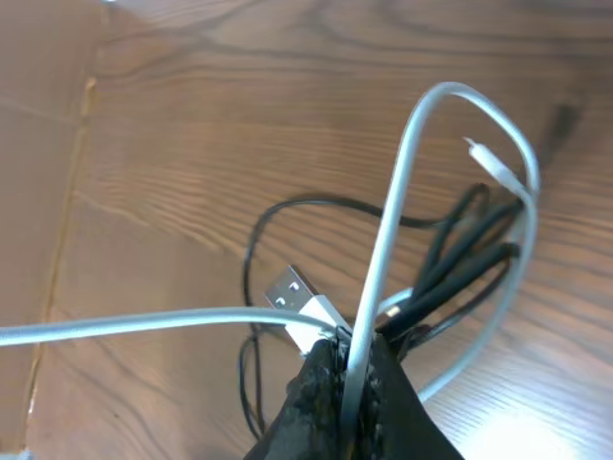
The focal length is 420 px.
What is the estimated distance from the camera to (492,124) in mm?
274

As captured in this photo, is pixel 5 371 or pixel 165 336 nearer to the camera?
pixel 165 336

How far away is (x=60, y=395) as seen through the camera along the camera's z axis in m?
0.71

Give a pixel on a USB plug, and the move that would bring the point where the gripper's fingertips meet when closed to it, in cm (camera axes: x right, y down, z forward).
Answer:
(302, 297), offset (-1.1, 2.6, 27.9)

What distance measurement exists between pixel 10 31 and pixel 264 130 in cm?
51.1

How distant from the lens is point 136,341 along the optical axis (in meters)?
0.56

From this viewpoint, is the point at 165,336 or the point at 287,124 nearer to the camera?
the point at 287,124

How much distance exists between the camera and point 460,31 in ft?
0.97

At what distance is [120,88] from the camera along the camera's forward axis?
679 millimetres

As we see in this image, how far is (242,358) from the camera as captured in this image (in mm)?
421

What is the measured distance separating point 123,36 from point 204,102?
0.30 metres

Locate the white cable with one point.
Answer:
[385,243]

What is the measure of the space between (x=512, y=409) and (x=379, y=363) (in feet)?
0.72

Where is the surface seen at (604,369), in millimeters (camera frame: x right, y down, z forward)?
(168, 79, 217)

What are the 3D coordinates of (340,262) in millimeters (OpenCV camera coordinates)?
(30, 28, 351)

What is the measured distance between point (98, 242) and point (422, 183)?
55.0cm

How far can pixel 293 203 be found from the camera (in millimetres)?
395

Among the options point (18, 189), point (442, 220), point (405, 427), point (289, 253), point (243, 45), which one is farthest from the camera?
point (18, 189)

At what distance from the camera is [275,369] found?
389 mm
